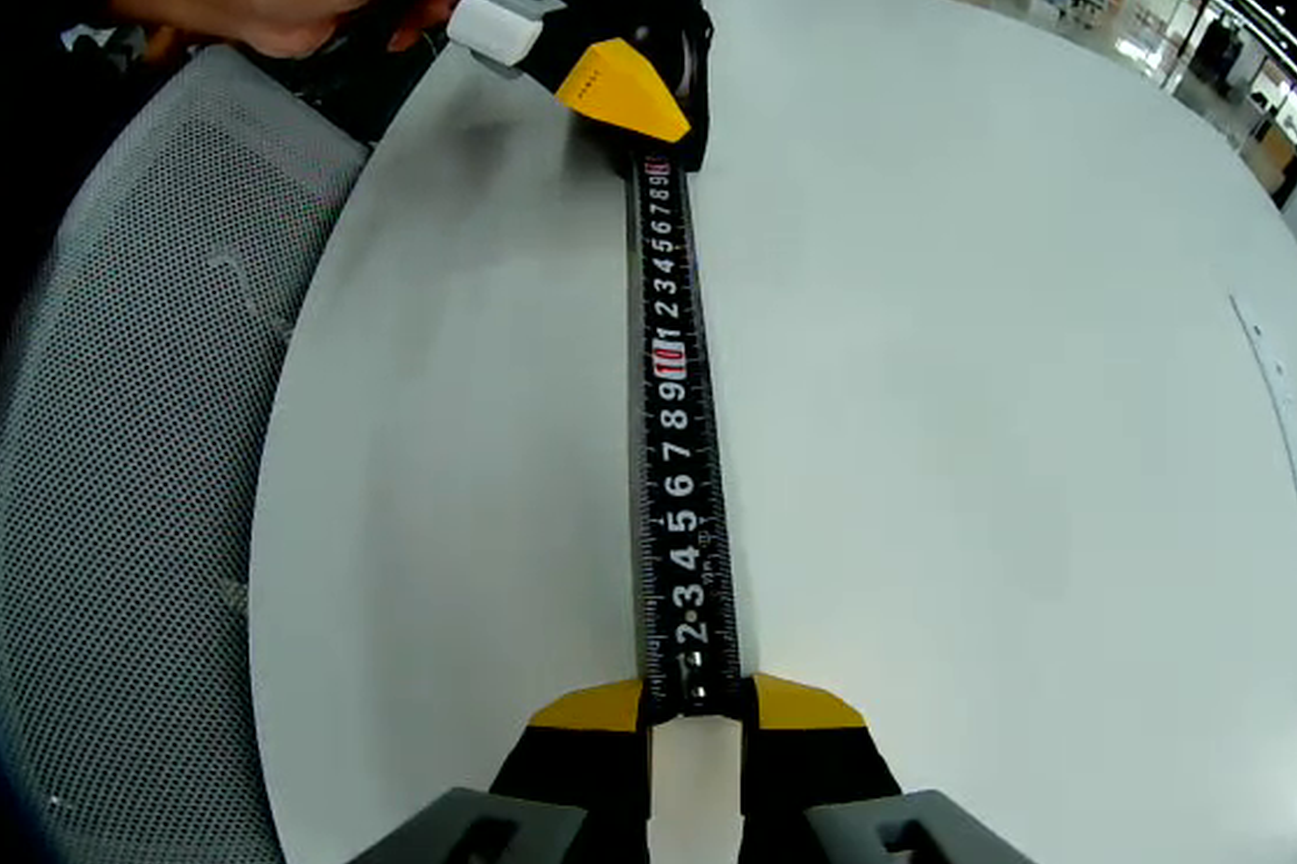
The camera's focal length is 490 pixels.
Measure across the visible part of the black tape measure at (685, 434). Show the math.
Real size ≈ 2.2 cm
Edge pixels: (635, 439), (716, 431)
Apparent size = √((716 − 635)² + (439 − 431)²) = 81 px
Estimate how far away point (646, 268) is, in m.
0.153
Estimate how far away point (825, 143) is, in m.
0.195
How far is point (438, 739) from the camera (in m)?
0.119
